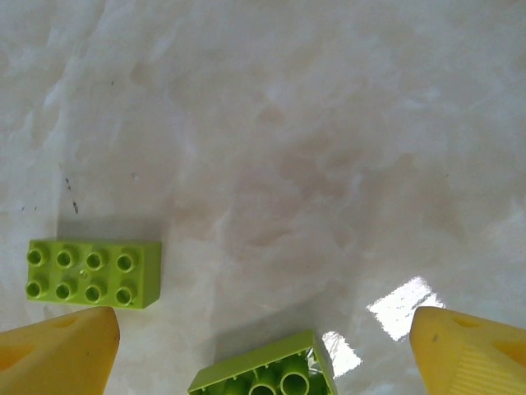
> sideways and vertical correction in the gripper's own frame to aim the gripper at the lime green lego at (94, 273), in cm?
left by 8.5 cm and down by 3.0 cm
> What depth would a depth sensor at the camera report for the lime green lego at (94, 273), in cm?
about 16.1 cm
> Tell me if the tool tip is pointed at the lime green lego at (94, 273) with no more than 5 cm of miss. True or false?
false
